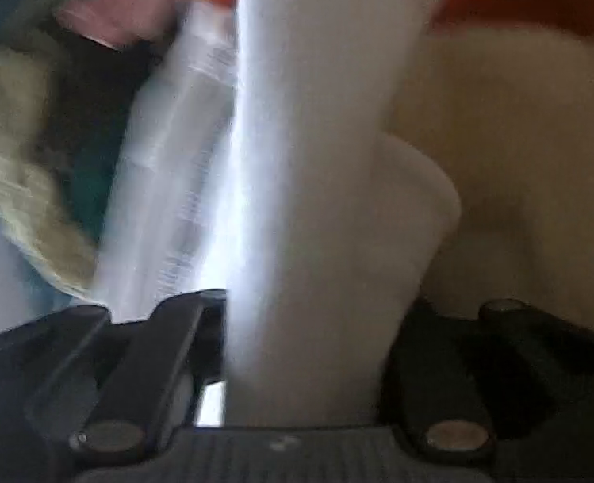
the point at (152, 49) camera range (inches): 39
the point at (26, 158) camera range (inches): 42
the point at (586, 273) camera range (inches): 5
the point at (569, 107) camera range (inches): 5
the point at (488, 185) camera range (inches): 6
the point at (11, 87) camera range (inches): 43
the point at (553, 251) z-depth (inches): 5
